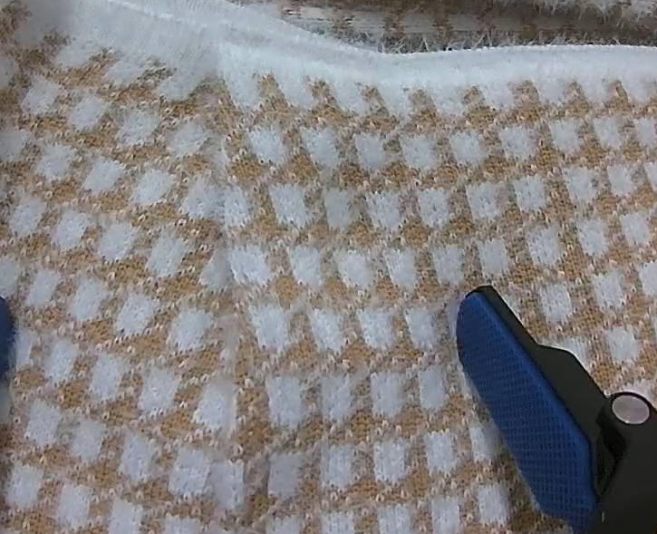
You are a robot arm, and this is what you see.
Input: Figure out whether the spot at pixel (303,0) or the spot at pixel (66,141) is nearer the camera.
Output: The spot at pixel (66,141).
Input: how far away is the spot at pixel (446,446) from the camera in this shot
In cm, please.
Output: 11 cm.
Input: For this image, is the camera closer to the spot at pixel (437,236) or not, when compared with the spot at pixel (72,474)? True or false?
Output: False.
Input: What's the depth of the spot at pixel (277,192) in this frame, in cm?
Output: 11 cm.
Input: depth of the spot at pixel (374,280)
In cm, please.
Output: 11 cm.
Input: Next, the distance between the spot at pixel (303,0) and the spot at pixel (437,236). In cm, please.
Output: 7 cm.
